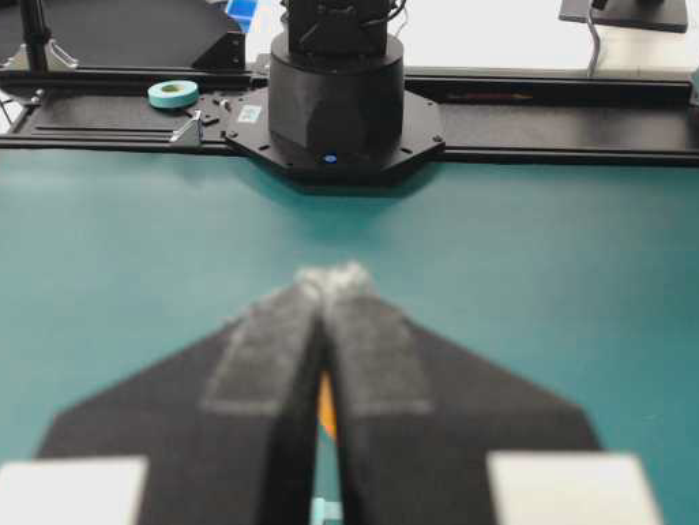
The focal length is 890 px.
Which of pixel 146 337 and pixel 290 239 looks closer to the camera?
pixel 146 337

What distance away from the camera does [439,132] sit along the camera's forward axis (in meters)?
0.83

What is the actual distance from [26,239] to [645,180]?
549 mm

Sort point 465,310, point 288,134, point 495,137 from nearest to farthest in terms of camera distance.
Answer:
1. point 465,310
2. point 288,134
3. point 495,137

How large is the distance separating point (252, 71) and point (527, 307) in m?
0.46

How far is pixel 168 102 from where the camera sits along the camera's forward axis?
896 millimetres

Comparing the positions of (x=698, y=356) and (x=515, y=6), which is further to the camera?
(x=515, y=6)

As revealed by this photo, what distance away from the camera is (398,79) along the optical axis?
2.488 feet

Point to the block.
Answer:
(326, 407)

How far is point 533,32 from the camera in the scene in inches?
44.78

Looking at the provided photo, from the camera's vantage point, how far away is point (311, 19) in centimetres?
69.7

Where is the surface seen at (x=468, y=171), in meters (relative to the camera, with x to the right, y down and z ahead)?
(0.111, -0.085, 0.829)

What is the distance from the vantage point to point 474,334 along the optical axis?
619mm

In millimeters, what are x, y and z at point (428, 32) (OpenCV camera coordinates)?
(101, -294, 1133)

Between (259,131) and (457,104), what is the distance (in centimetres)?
23.9

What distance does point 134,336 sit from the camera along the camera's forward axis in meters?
0.60

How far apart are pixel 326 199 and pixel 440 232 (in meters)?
0.11

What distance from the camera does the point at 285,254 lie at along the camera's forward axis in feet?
2.28
